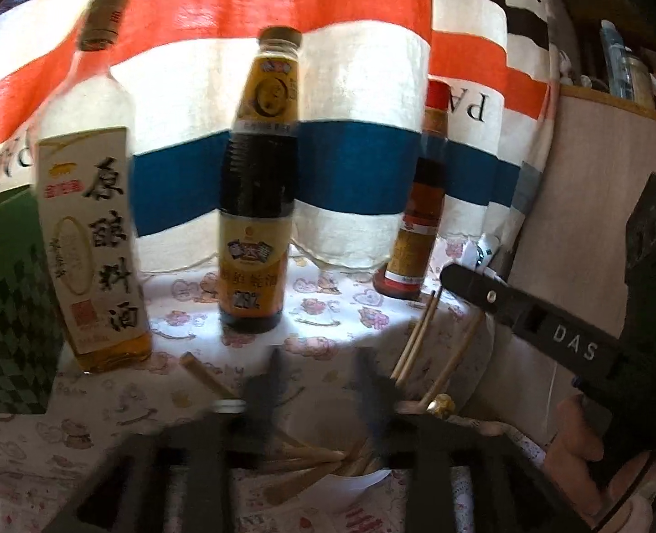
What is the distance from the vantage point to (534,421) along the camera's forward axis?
29.0cm

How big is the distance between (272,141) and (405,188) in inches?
4.05

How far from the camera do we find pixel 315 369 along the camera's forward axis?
228 mm

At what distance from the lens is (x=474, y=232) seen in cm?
31.7

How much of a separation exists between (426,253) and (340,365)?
6.14 inches

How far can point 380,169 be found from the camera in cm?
18.1

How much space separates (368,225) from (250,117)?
0.366 ft

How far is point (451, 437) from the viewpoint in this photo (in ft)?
0.208

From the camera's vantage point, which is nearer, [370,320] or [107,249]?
[107,249]

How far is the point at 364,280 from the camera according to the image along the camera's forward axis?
1.146 ft

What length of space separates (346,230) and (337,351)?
0.105 meters

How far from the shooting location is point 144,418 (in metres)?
0.157

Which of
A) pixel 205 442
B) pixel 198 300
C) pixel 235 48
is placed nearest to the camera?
pixel 205 442

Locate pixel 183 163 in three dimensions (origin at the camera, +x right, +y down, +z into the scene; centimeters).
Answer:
(-10.3, -7.6, 17.4)

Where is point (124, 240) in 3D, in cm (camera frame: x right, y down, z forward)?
(-12.2, -1.8, 13.6)

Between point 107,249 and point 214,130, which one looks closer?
point 107,249

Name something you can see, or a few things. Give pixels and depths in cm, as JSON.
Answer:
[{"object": "dark sauce bottle", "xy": [259, 196], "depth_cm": 18.6}, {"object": "printed sheet", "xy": [328, 306], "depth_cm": 28.3}, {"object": "red-capped bottle", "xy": [419, 205], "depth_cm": 28.2}, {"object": "cooking-wine bottle", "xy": [90, 233], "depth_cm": 11.6}]

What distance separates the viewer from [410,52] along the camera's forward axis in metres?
0.147
